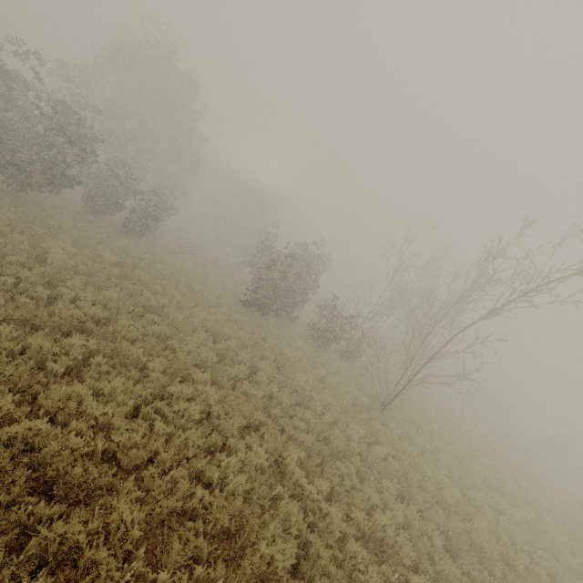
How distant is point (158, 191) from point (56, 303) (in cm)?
2443

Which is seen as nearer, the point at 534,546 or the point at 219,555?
the point at 219,555

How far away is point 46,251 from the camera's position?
1167 cm

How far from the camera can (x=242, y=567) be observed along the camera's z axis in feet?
14.2

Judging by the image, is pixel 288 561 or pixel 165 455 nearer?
pixel 288 561

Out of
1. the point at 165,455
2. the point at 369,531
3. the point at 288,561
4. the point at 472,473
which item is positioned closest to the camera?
the point at 288,561

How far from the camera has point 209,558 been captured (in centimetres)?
460

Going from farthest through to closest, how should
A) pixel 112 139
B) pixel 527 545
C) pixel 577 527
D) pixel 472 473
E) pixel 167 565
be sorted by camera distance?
pixel 112 139 → pixel 577 527 → pixel 472 473 → pixel 527 545 → pixel 167 565

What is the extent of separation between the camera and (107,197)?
20828 mm

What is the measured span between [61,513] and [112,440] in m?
1.41

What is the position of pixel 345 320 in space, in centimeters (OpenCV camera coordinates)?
(374, 198, 2014)

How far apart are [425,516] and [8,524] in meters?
9.66

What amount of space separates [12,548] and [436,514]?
32.2ft

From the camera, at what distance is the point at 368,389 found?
1803cm

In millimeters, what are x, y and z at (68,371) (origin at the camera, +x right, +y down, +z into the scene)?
(-5154, 1845, 6746)

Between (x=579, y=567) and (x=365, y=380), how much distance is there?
440 inches

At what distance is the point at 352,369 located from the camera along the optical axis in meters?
19.5

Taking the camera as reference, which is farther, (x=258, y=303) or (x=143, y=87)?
(x=143, y=87)

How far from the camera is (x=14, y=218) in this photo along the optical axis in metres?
12.4

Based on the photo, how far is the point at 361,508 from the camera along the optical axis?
7.13 metres

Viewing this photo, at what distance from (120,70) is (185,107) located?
275 inches

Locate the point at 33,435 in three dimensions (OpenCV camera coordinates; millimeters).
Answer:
(-4212, 2355, 4754)
